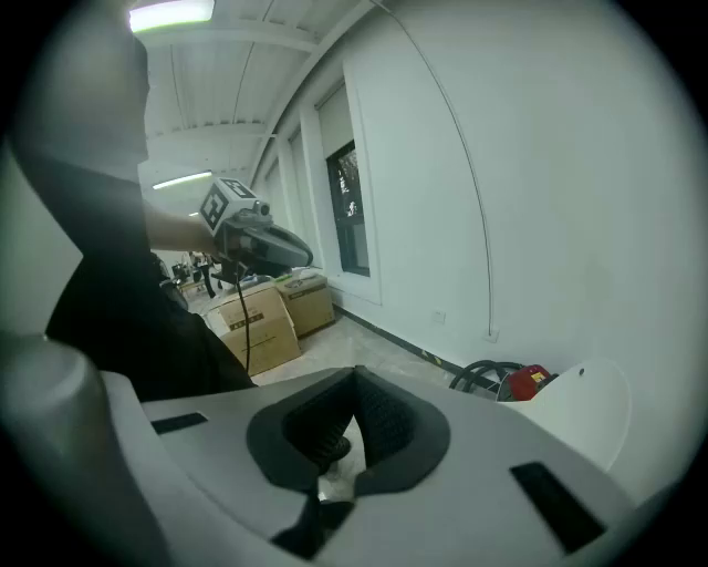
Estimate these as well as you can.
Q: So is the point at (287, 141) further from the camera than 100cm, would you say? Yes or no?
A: Yes.
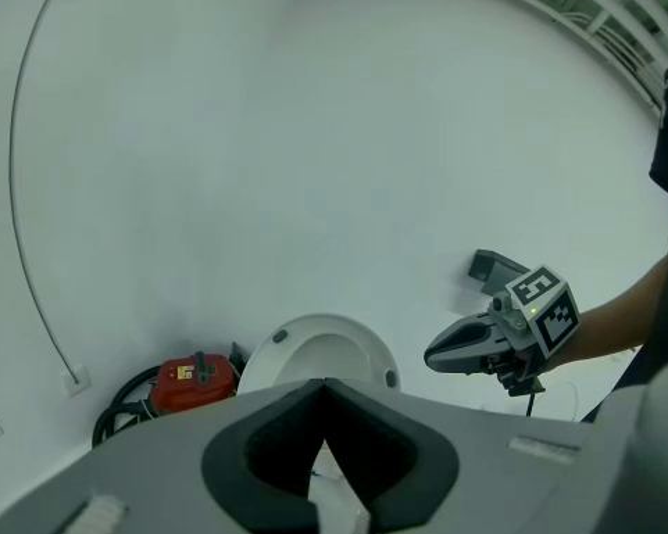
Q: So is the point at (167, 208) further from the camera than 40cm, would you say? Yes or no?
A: Yes.
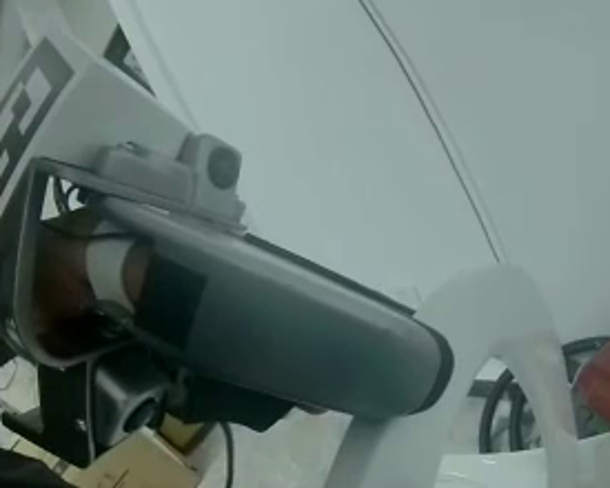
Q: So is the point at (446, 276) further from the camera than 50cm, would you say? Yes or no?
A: Yes.
